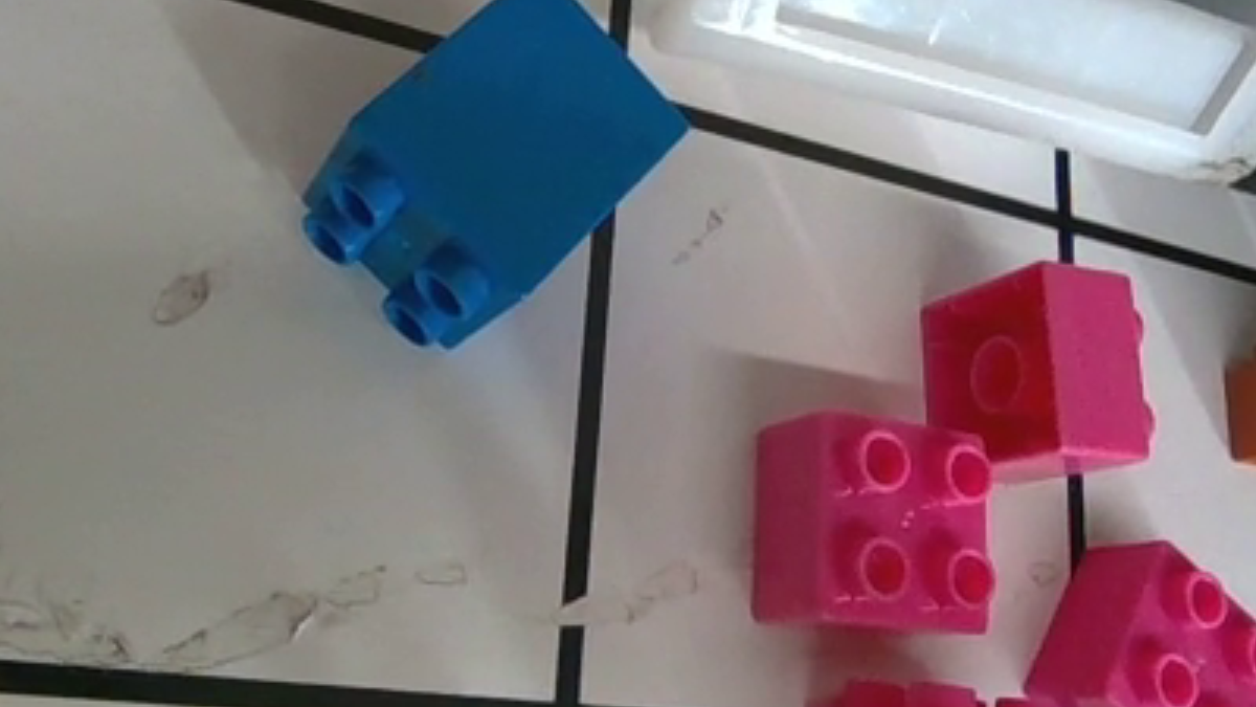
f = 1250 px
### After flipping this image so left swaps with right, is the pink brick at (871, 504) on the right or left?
left

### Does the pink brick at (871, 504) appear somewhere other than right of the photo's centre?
no

